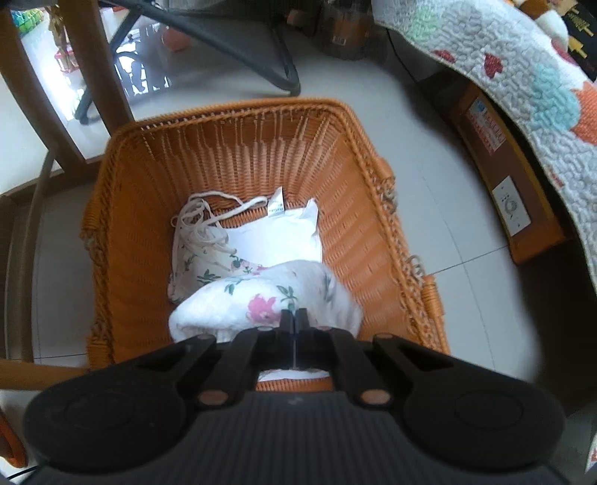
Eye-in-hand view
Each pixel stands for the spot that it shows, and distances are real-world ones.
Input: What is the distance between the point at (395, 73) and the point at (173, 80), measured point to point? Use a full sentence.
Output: The segment joining the point at (395, 73) and the point at (173, 80) has a length of 61.9 centimetres.
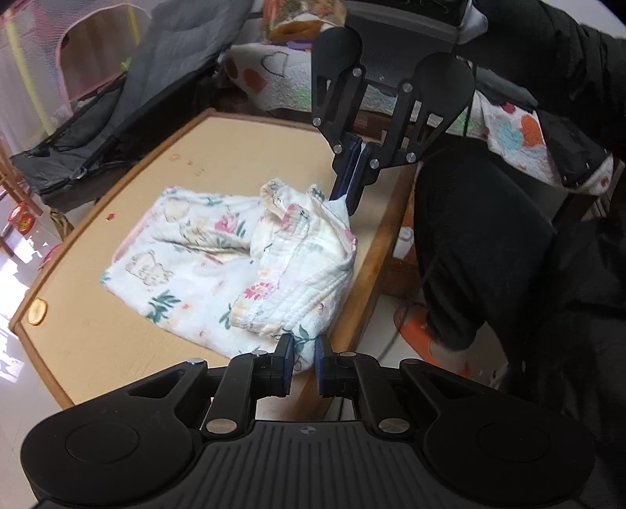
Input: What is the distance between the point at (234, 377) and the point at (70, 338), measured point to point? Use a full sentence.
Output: The segment joining the point at (234, 377) and the point at (70, 338) has a length of 27.5 centimetres.
